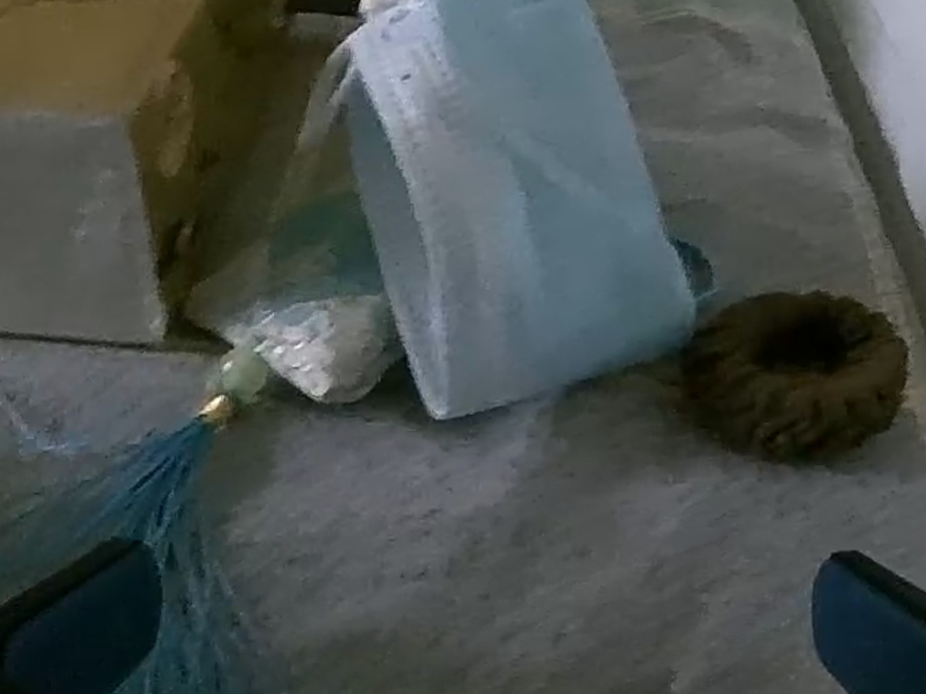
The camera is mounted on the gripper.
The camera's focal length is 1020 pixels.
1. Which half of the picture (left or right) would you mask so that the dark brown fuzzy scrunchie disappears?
right
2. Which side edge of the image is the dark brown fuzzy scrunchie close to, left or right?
right
